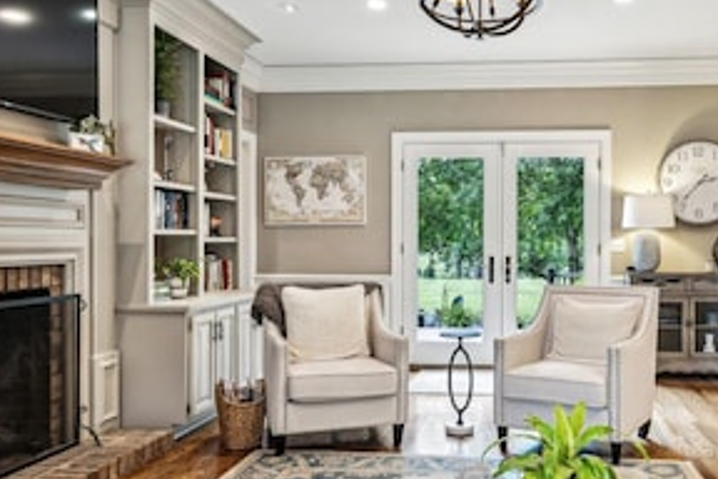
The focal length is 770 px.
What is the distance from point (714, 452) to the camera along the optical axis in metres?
3.93

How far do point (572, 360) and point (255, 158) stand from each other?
385 centimetres

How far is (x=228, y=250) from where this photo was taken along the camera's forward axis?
600 cm

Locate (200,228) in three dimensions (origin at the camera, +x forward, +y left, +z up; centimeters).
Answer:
(524, 99, 7)

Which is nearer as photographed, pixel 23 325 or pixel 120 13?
pixel 23 325

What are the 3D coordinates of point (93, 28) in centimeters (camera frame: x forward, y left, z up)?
(434, 134, 109)

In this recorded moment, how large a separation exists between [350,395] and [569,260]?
9.95ft

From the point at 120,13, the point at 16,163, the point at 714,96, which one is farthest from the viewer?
the point at 714,96

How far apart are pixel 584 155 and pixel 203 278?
3.32 metres

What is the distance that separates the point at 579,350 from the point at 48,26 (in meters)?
3.21

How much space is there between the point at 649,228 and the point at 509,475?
467 centimetres

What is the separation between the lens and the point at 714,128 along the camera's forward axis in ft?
20.3

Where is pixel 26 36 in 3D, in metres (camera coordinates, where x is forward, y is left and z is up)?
(3.82, 1.47, 0.91)

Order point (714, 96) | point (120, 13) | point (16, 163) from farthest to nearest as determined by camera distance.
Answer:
point (714, 96) → point (120, 13) → point (16, 163)

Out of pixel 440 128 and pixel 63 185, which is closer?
pixel 63 185

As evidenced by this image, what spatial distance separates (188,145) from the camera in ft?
17.3

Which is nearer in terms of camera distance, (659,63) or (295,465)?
(295,465)

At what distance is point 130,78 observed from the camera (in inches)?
185

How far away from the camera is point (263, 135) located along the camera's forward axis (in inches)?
285

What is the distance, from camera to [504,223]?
663 cm

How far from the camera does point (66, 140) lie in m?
4.23

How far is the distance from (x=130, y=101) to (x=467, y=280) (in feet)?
10.6

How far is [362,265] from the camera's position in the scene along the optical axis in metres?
7.01
